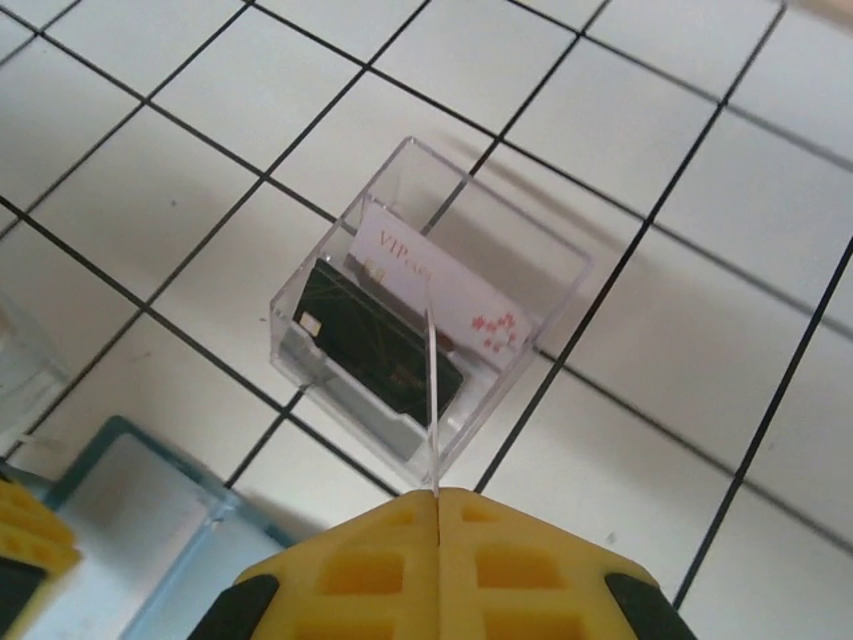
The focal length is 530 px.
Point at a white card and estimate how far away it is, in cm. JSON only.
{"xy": [475, 314], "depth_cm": 23.0}
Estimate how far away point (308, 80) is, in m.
0.332
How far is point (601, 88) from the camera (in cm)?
32.7
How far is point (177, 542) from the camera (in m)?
0.238
